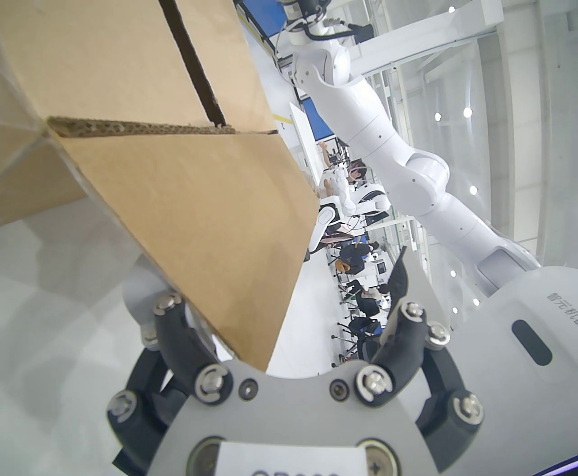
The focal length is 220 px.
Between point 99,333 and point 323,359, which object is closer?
point 99,333

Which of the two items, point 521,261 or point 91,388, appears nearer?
point 91,388

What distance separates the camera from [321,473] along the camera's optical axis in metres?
0.043

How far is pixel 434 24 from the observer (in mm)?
4019

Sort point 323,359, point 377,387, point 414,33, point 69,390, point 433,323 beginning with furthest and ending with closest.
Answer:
point 414,33 → point 323,359 → point 69,390 → point 433,323 → point 377,387

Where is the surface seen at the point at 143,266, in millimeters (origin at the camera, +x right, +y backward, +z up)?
(-61, -84, -11)

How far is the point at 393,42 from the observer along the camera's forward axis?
4495 millimetres

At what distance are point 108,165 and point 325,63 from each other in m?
0.428

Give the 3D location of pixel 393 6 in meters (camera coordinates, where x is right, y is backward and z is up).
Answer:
(2.259, -4.524, 5.379)

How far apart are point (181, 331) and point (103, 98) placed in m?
0.100

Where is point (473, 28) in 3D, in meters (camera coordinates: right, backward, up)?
(3.482, -3.664, 4.117)

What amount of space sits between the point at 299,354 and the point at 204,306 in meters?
2.475

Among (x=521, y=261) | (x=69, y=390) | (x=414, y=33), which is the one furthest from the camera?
(x=414, y=33)

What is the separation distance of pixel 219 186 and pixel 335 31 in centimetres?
39.4

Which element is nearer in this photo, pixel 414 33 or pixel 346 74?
pixel 346 74

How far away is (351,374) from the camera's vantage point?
0.061m

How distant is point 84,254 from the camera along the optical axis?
0.191m

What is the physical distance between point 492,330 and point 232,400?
0.425 m

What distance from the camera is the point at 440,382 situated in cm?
6.8

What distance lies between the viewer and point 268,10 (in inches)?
124.91

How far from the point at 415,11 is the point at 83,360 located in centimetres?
722.7

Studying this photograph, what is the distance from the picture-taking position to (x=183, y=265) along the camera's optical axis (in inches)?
3.42

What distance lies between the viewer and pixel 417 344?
2.78 inches
